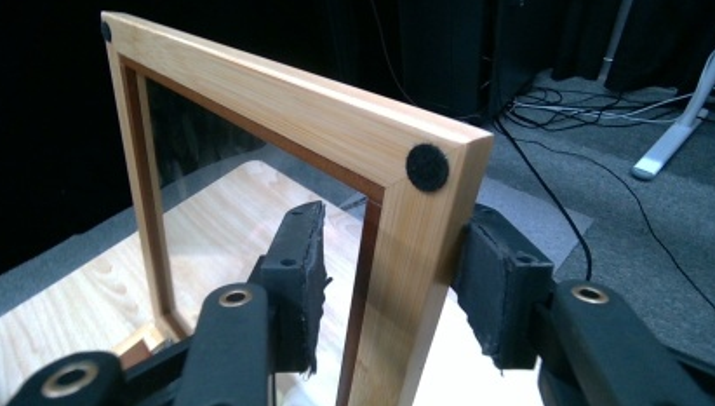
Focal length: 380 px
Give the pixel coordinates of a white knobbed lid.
I can't see the white knobbed lid here.
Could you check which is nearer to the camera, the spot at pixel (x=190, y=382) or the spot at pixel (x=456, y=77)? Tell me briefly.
The spot at pixel (x=190, y=382), I think.
